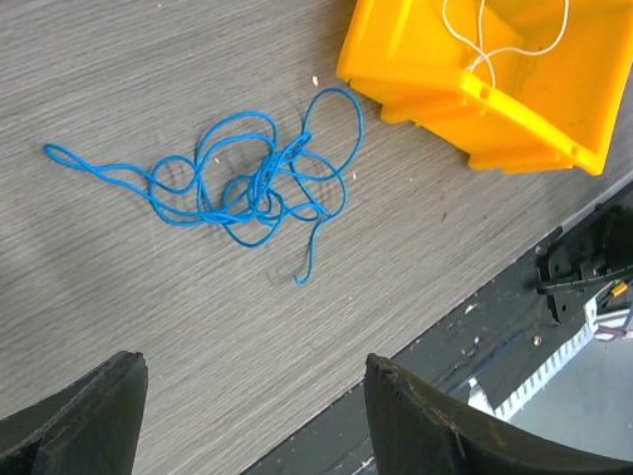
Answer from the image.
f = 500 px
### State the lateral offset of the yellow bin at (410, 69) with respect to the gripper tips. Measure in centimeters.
7.9 right

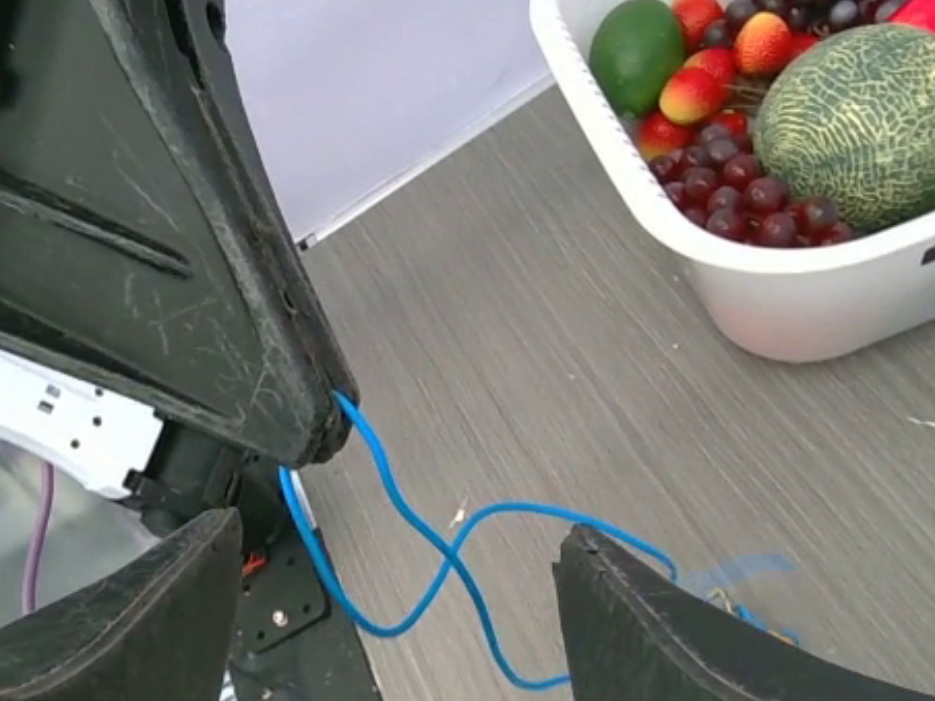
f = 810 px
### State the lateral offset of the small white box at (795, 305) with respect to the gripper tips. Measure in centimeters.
20.8 right

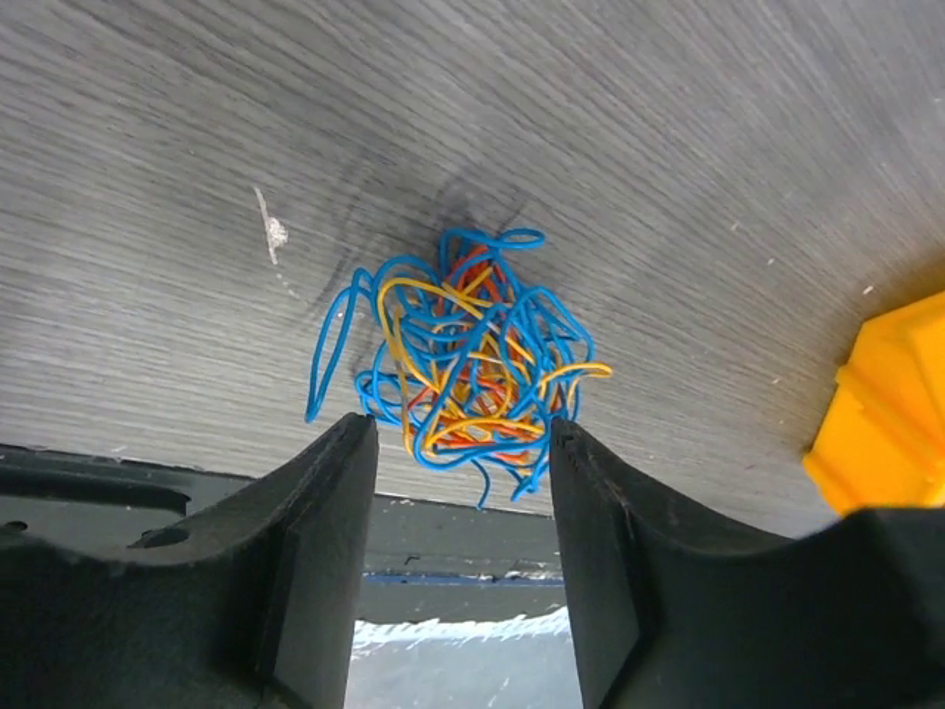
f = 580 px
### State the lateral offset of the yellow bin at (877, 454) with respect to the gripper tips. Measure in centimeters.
22.8 right

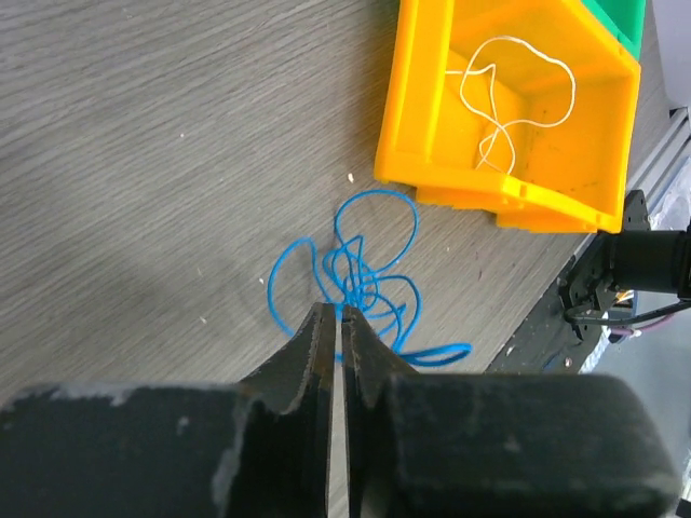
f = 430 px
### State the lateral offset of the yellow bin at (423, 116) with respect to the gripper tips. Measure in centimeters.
4.5 right

